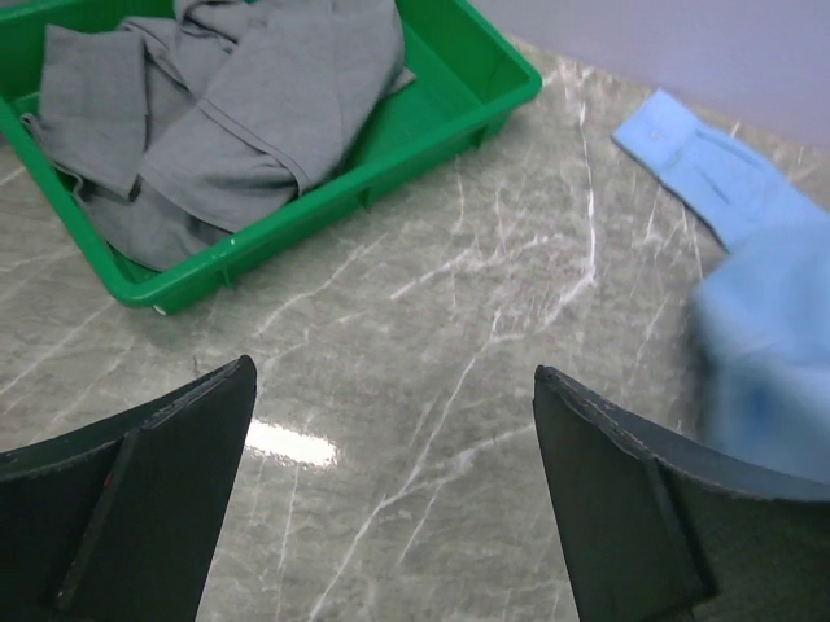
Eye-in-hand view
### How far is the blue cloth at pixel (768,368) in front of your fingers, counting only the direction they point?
~118 mm.

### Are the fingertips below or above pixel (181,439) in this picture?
Above.

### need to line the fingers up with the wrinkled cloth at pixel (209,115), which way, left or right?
Left.

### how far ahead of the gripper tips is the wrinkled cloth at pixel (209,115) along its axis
~241 mm.

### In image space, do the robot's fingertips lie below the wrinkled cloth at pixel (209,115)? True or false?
True.

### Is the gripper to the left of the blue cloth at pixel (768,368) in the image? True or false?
True.

